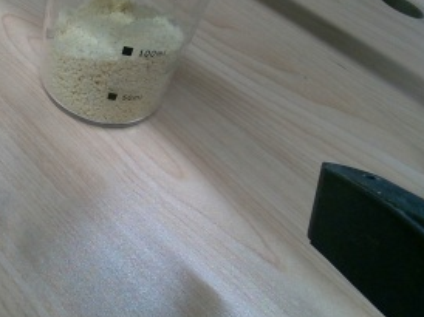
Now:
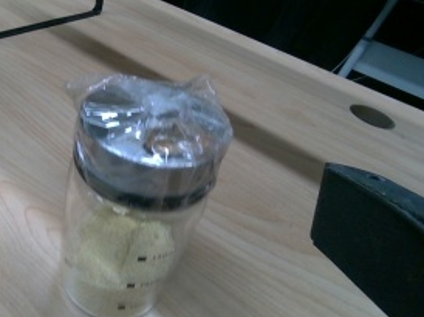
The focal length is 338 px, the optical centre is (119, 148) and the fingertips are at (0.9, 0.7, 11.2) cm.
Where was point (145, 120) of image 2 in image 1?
out of view
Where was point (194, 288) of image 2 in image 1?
[194, 112]
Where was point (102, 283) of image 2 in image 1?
[92, 55]
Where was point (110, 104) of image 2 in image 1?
out of view
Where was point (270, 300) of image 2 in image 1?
[277, 135]
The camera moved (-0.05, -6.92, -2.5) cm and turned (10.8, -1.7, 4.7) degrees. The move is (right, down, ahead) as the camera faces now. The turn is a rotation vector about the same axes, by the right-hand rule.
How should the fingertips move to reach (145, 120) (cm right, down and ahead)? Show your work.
Match in image 1: out of view, so can't triangulate
Depth by eye ≈ 11.5 cm
Right of the camera = (x - centre x) × depth / focal length = (145 - 119) × 11.5 / 338 = 0.9 cm
Down from the camera = (y - centre y) × depth / focal length = (120 - 148) × 11.5 / 338 = -1.0 cm
From the fingertips = (right, down, depth) - fingertips = (0.9, -1.0, 11.5) - (0.9, 0.7, 11.2) = (0.0, -1.7, 0.3) cm
Would the fingertips close on that exact spot? maybe
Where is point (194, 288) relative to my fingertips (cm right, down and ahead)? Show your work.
Match in image 1: (194, 112)
Lens distortion: small
Without the rotation = (194, 112) rotated by (-10.8, 1.7, -4.7) degrees = (204, 169)
Disparity in y = 169 - 288 = -119 px
Pixels from centre = 169 - 148 = 21 px
Depth = (focal length × move down - pixels from centre × move ahead) / disparity = (338 × (-6.92) - 21 × (-2.5)) / (-119) = (-2338.96 - (-52.5)) / (-119) = -2286.46 / (-119) = 19.2 cm
Right of the camera = (x - centre x) × depth / focal length = (194 - 119) × 19.2 / 338 = 4.3 cm
Down from the camera = (y - centre y) × depth / focal length = (288 - 148) × 19.2 / 338 = 8.0 cm
From the fingertips = (right, down, depth) - fingertips = (4.3, 8.0, 19.2) - (0.9, 0.7, 11.2) = (3.4, 7.3, 8.0) cm
Would the fingertips close on that exact spot? no
